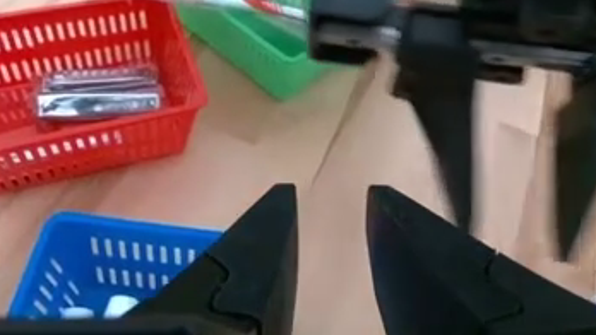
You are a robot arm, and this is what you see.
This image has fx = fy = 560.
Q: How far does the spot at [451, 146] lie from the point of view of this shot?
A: 0.219 m
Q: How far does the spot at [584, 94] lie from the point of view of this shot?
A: 0.223 m
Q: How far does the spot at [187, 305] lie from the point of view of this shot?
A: 0.063 m
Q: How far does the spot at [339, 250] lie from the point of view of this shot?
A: 0.341 m
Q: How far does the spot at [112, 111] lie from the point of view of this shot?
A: 0.367 m
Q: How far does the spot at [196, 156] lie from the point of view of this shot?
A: 0.367 m
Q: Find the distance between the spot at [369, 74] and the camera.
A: 0.433 m
